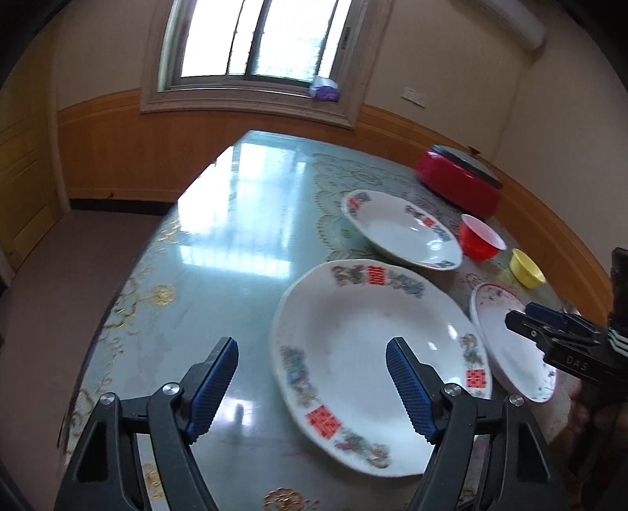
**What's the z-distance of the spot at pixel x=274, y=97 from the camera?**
about 112.0cm

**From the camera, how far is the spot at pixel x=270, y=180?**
about 43.3cm

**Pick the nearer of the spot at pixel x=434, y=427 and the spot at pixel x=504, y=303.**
the spot at pixel x=434, y=427

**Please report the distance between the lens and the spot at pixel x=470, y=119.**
about 114.6cm

